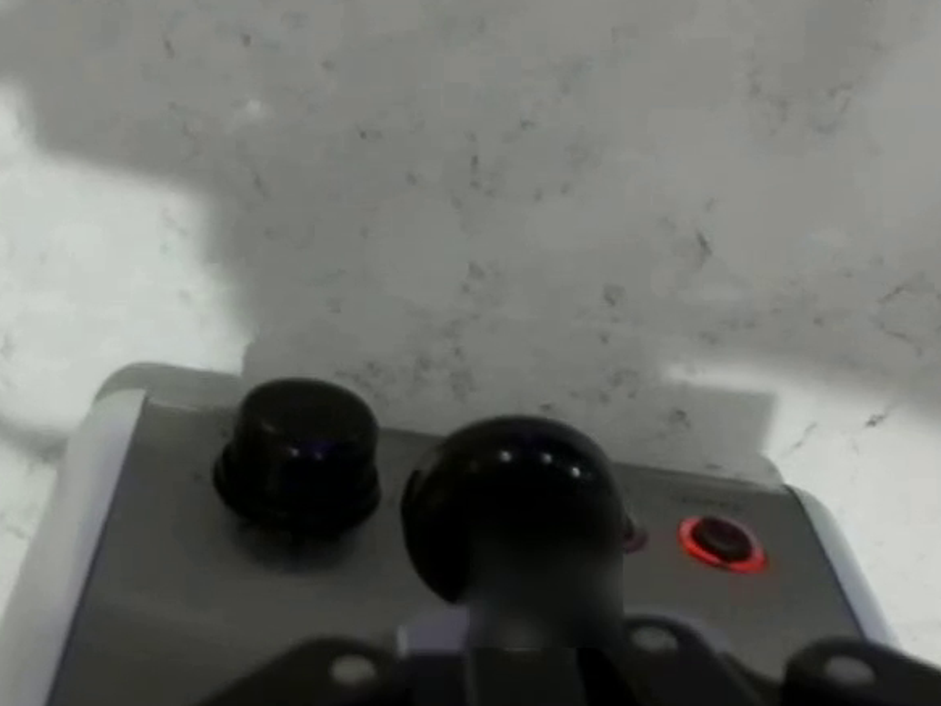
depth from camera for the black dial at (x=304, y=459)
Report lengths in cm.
19.7 cm
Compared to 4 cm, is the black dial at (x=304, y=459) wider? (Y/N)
N
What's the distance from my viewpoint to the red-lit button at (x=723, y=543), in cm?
21.3 cm
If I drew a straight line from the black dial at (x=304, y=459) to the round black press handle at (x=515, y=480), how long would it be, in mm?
42 mm
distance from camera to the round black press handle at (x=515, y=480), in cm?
16.8 cm
